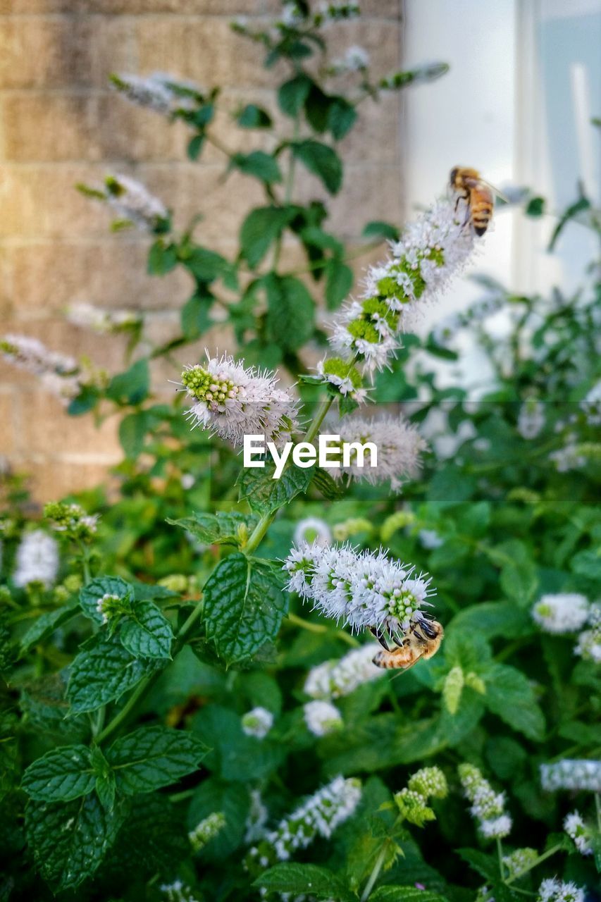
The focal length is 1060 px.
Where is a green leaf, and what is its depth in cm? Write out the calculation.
Position in the image: (243, 606)
Edges: (234, 662), (250, 560)
Size in pixels = √((250 − 234)² + (662 − 560)²) = 103 px
Real size ≈ 2.4 cm
Distance = focal length × real size / size in pixels = 1060 × 2.4 / 103 = 24.7 cm
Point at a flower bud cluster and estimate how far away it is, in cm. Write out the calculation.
Position in the image: (401, 286)
Edges: (347, 356), (456, 215)
Size in pixels = √((456 − 347)² + (356 − 215)²) = 178 px
Real size ≈ 4.3 cm
Distance = focal length × real size / size in pixels = 1060 × 4.3 / 178 = 25.6 cm
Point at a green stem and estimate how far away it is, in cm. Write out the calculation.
Position in the image: (270, 516)
Edges: (248, 552), (331, 395)
Size in pixels = √((331 − 248)² + (552 − 395)²) = 178 px
Real size ≈ 4.3 cm
Distance = focal length × real size / size in pixels = 1060 × 4.3 / 178 = 25.6 cm
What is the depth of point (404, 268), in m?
0.26
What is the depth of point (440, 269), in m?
0.26
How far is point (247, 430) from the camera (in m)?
0.24
